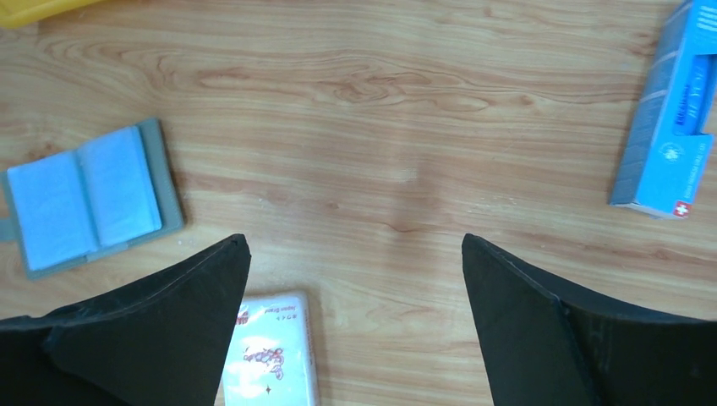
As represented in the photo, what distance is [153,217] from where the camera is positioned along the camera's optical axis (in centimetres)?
30.9

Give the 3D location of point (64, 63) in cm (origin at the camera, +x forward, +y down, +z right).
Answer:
(34.1, -13.0, -27.6)

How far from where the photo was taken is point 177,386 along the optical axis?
8.9cm

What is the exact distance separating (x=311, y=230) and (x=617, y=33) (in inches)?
11.88

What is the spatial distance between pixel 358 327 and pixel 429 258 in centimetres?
8.2

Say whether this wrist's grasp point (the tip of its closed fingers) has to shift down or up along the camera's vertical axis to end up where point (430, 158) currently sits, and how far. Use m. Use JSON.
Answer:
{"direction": "up", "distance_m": 0.053}

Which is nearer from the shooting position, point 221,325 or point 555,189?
point 221,325

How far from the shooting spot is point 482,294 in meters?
0.119

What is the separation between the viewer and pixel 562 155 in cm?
29.4

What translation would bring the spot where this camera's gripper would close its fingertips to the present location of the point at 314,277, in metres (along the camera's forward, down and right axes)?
(0.156, 0.046, -0.028)

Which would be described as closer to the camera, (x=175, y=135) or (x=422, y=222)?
(x=422, y=222)

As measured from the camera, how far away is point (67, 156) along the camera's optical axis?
0.322m

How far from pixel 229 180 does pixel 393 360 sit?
0.677ft

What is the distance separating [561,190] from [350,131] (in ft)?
0.590

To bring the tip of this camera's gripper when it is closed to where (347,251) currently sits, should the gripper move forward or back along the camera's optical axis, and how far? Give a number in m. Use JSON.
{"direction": "forward", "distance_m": 0.156}

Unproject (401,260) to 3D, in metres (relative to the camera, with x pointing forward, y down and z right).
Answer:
(0.300, 0.049, 0.038)

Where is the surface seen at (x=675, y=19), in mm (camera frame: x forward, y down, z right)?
(280, -141, 249)

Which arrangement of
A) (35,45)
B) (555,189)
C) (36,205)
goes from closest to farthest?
(555,189) → (36,205) → (35,45)

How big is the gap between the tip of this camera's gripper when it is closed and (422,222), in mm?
163

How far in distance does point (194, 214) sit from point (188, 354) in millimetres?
247

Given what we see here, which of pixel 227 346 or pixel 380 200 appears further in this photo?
pixel 380 200

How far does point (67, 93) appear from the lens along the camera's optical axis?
0.339 meters

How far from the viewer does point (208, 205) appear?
319mm

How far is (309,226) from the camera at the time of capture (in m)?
0.309

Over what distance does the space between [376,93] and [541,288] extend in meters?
0.252

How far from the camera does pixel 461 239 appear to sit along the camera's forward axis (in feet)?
0.973

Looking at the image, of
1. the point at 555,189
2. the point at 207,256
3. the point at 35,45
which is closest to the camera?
the point at 207,256
